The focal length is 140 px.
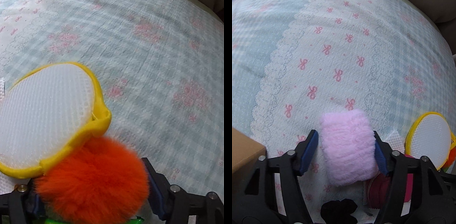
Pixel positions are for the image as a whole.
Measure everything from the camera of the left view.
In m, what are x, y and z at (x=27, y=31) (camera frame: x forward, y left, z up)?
(0.164, 0.125, 0.130)

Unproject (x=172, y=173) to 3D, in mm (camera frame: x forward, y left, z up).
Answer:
(116, -59, -56)

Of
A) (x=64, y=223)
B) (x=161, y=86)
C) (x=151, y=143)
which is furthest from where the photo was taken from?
(x=161, y=86)

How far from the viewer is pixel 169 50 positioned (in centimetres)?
16.5

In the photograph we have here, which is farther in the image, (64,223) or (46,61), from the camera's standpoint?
(46,61)

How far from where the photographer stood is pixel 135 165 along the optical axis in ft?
0.265

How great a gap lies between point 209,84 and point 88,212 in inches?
7.68

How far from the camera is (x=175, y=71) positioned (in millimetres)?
154

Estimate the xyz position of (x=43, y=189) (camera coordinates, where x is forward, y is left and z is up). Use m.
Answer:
(0.064, 0.038, -0.043)

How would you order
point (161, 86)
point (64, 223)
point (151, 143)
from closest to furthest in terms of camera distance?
point (64, 223), point (151, 143), point (161, 86)

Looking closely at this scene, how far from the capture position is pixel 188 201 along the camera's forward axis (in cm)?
6.2

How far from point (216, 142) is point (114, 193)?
136 millimetres

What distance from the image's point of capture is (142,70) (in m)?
0.149

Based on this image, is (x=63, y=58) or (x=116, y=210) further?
(x=63, y=58)

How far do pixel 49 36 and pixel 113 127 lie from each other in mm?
150

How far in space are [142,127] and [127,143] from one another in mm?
21

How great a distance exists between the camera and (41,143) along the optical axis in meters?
0.078

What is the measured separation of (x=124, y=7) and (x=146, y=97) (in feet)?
0.571

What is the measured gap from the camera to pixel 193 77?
0.507ft

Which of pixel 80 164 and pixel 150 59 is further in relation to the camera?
pixel 150 59

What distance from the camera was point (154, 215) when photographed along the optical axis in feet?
0.332

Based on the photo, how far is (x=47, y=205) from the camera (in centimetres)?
6.3
